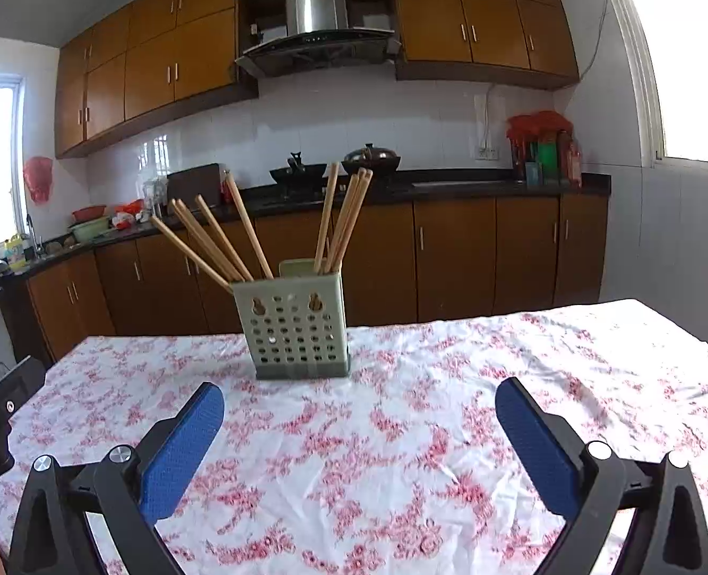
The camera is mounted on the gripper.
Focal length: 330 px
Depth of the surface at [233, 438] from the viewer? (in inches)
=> 12.1 inches
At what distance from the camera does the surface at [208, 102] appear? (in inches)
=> 64.5 inches
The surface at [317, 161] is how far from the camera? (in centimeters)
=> 191.5 centimeters
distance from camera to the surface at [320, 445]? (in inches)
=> 11.8 inches
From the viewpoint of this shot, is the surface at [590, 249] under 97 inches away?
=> yep
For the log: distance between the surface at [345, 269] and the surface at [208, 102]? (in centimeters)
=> 135.6 centimeters
